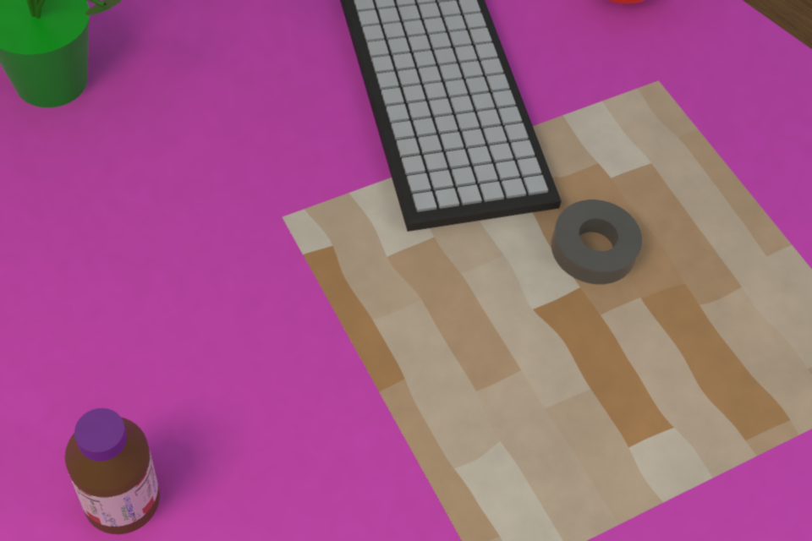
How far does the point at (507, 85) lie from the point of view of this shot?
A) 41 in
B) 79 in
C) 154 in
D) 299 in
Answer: A
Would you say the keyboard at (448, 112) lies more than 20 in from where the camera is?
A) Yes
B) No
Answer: A
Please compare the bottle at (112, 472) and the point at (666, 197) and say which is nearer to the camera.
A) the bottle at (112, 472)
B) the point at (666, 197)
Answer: A
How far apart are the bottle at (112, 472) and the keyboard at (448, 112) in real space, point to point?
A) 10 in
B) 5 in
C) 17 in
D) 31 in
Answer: C
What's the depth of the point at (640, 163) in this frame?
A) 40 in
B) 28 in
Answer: A
